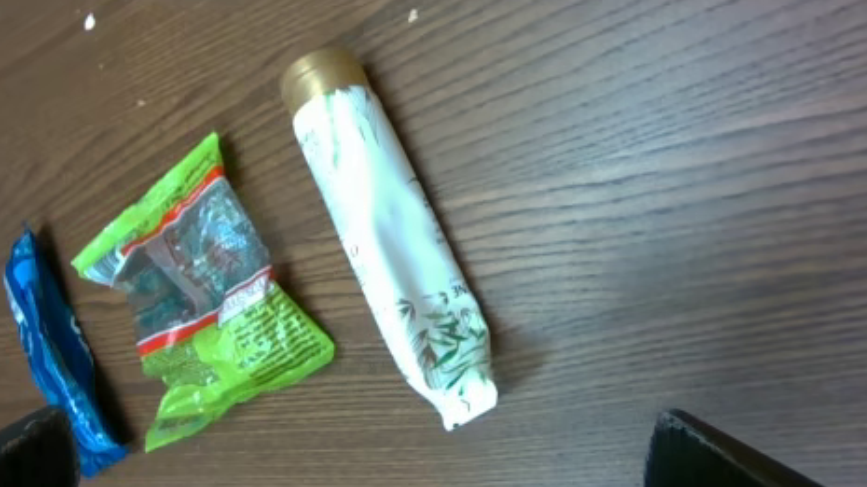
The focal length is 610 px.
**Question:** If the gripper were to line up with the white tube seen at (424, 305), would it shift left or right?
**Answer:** right

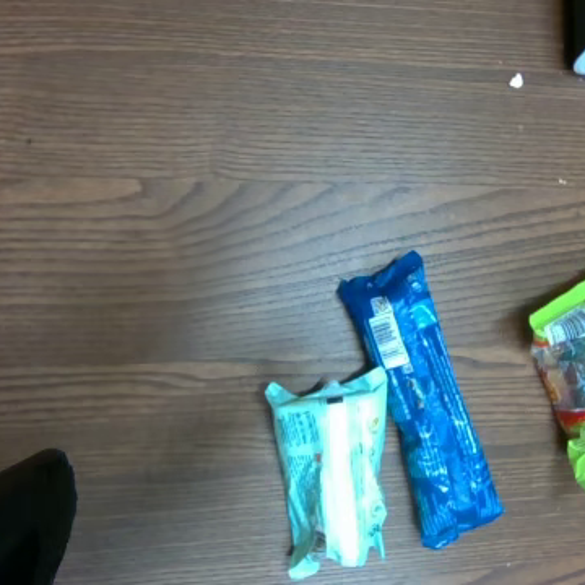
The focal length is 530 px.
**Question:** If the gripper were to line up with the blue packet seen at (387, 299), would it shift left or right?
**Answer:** right

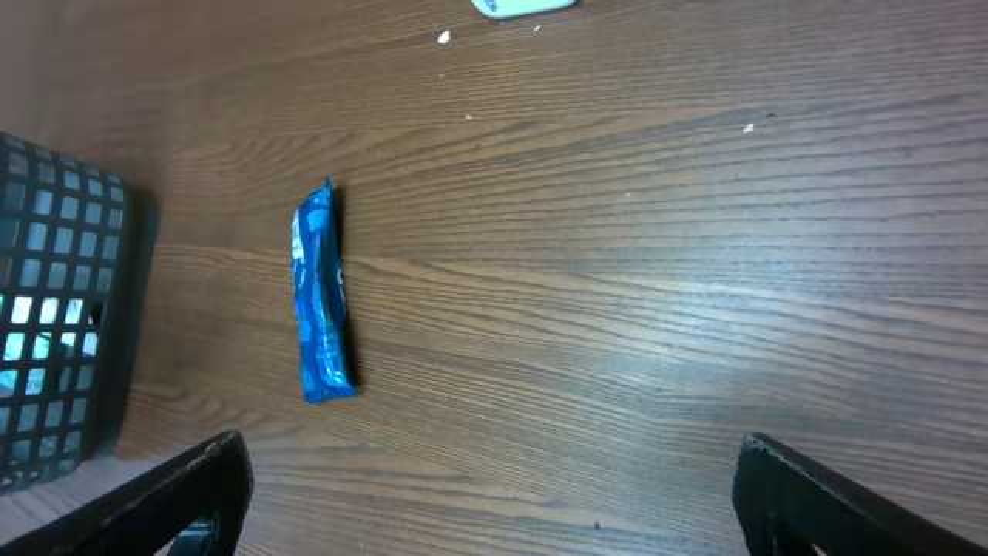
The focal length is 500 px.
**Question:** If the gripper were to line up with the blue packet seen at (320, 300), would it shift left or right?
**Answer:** left

